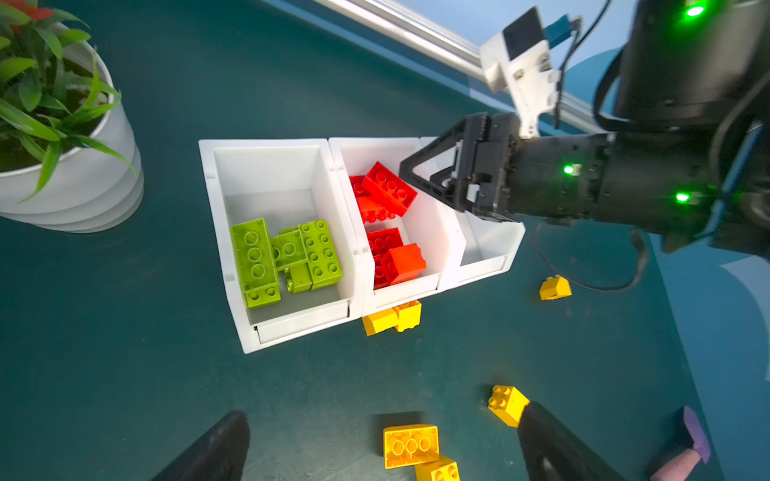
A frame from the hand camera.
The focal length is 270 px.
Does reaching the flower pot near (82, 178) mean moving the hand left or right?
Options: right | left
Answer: left
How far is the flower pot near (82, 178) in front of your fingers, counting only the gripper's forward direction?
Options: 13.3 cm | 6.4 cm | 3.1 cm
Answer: 13.3 cm
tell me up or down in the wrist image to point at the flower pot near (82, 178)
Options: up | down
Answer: up
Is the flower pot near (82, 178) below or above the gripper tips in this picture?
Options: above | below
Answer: above
